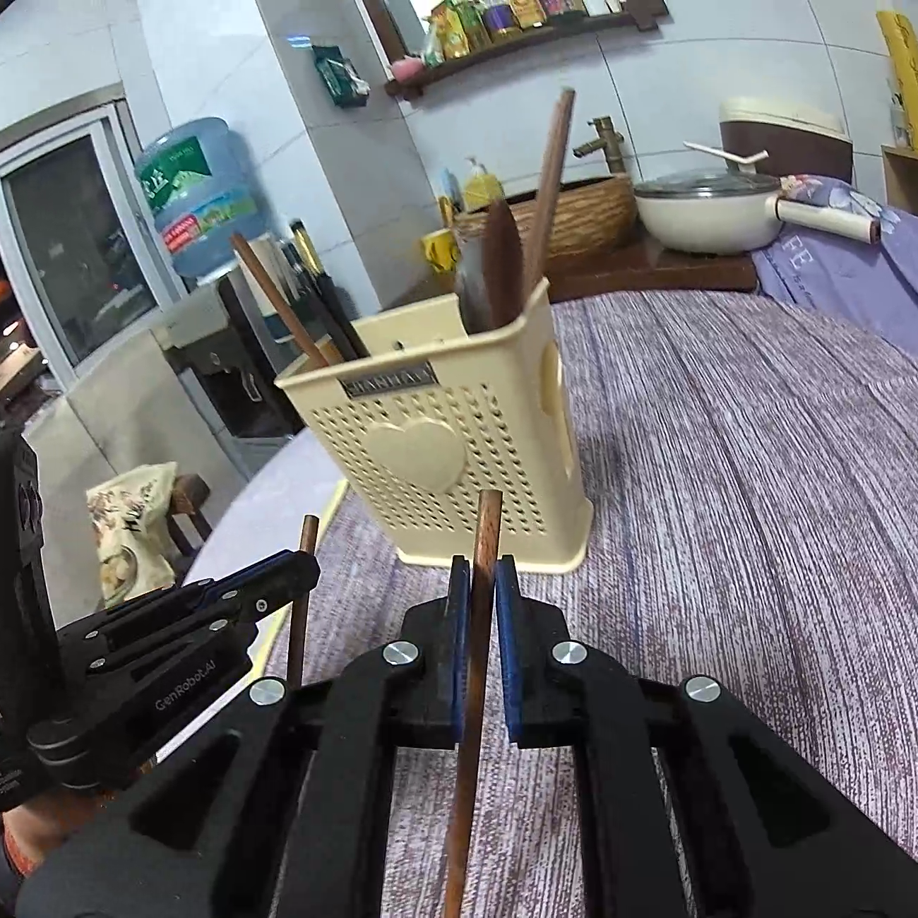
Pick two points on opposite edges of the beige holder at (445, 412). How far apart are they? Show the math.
Actual size ≈ 13.2 cm
Edge pixels: (340, 466), (569, 420)
Apparent size = √((569 - 340)² + (466 - 420)²) = 234 px
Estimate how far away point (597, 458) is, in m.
0.32
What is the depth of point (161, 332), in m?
0.90
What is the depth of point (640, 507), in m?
0.27
